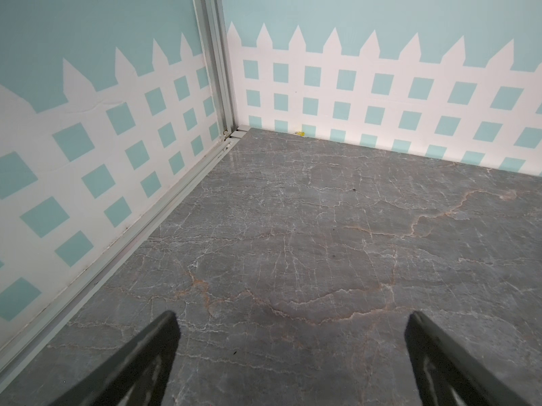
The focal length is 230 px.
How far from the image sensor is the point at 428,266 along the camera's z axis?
22.4 centimetres

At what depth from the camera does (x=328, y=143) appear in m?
0.406

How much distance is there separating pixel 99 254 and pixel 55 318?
103 mm

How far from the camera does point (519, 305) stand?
0.628 ft

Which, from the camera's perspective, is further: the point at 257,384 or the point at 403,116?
the point at 403,116

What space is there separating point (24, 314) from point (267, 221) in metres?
0.259

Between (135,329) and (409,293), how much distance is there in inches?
9.67

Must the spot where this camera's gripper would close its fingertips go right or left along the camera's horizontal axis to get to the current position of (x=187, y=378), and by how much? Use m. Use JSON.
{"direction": "left", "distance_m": 0.068}

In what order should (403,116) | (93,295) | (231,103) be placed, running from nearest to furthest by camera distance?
1. (93,295)
2. (403,116)
3. (231,103)

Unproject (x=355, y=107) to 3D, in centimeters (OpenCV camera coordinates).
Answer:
(15.7, -16.3, 39.9)

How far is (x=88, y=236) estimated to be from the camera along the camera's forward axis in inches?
11.84

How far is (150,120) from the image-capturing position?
34.6 centimetres

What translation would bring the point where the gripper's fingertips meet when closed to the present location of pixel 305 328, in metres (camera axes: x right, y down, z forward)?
(0.023, 0.052, 0.099)

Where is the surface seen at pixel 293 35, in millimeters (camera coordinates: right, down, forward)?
(39, -263, 370)

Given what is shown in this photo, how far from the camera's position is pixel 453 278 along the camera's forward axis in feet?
0.698

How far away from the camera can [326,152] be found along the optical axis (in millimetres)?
382

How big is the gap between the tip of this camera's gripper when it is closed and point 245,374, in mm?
112

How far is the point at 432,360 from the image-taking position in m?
0.075

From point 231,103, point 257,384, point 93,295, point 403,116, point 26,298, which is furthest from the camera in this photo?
point 231,103

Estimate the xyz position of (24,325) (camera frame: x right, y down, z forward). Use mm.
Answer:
(-242, 113, 252)

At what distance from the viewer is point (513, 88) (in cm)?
29.7

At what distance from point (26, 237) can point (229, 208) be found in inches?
7.66

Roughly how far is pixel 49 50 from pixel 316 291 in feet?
1.081

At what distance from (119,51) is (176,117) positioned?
114mm

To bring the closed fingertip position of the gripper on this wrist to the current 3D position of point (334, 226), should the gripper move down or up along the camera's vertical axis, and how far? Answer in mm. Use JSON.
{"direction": "up", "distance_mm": 21}

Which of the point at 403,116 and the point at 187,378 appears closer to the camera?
the point at 187,378
